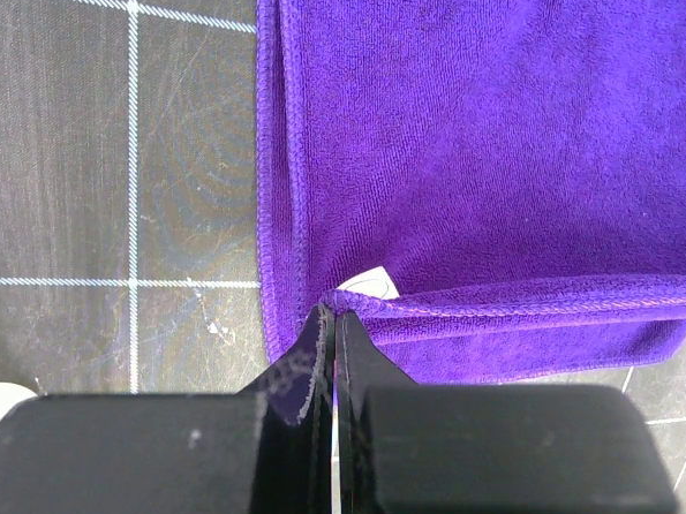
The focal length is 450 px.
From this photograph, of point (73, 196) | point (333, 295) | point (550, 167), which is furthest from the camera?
point (550, 167)

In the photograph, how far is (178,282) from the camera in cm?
20.2

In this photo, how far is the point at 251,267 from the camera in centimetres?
21.0

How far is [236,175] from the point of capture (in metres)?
0.195

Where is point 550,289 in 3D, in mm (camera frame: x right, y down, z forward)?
(98, 16, 212)

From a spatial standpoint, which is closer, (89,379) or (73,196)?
(73,196)

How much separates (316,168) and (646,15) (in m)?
0.181

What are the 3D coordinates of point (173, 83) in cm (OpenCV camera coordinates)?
(-6.6, -6.8, 17.7)

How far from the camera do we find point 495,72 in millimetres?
205

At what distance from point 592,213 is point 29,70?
0.848 ft

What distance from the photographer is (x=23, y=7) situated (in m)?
0.157

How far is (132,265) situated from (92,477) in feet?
0.589

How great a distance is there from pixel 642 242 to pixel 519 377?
10.0 centimetres

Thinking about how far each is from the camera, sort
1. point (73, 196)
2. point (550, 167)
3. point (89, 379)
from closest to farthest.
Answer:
point (73, 196) → point (89, 379) → point (550, 167)

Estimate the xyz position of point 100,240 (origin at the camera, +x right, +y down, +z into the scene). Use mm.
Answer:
(-100, -7, 187)

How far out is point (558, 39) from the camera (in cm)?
21.1

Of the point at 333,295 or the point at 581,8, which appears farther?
the point at 581,8

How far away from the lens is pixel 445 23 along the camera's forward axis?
192 millimetres

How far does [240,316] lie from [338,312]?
0.285ft

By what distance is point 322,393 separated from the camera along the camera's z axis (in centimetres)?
8.2

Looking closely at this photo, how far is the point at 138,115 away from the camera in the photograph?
177 mm

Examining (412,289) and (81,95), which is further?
(412,289)

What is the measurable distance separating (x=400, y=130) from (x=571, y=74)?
0.094m
